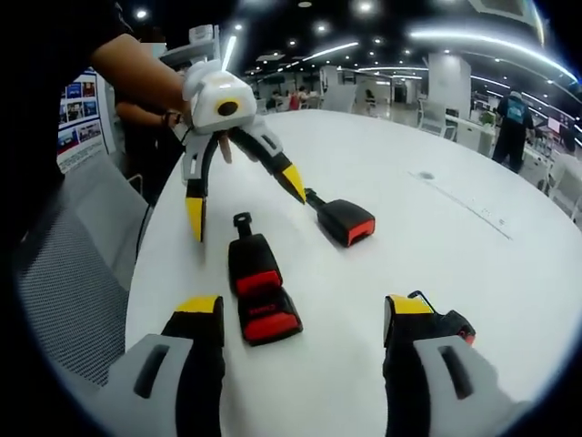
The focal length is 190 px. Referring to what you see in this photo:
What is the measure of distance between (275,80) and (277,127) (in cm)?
553.2

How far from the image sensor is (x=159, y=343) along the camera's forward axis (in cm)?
7.1

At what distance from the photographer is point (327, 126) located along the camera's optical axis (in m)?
0.906

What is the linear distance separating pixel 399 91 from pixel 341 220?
19.015 feet

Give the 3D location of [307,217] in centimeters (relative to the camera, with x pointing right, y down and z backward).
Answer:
(1.7, 0.3, -29.6)

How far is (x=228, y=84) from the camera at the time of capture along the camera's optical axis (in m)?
0.155

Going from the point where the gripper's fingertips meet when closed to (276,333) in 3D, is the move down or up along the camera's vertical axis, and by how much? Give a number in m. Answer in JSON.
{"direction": "down", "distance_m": 0.037}

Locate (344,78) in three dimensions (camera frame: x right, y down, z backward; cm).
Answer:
(148.7, -427.6, -478.7)

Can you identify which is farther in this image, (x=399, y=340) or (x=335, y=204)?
(x=335, y=204)

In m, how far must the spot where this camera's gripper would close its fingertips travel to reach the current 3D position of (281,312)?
0.032

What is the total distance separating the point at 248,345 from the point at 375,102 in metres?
5.693

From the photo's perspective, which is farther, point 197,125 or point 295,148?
point 295,148

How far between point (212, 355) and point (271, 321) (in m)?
0.060

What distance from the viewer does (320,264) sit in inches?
8.65

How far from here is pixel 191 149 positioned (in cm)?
19.9

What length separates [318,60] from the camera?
15.194 ft

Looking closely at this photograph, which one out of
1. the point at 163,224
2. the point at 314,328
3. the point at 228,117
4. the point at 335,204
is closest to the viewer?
the point at 314,328

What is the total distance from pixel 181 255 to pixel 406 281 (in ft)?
1.005

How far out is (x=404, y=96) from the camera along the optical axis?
3.893m

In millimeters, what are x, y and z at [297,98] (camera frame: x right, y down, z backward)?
(28, -2919, -4194)

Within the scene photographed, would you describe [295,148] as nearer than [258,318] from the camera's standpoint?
No

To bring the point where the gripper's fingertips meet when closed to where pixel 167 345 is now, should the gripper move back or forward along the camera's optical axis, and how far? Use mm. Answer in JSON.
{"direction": "back", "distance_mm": 54}

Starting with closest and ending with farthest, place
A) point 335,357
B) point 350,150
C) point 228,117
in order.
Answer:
point 335,357, point 228,117, point 350,150

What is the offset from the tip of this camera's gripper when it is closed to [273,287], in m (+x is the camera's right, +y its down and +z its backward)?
(-0.027, 0.010, -0.056)

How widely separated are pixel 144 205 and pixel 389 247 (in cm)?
49.2

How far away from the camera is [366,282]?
191 mm

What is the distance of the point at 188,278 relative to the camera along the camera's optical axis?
8.42 inches
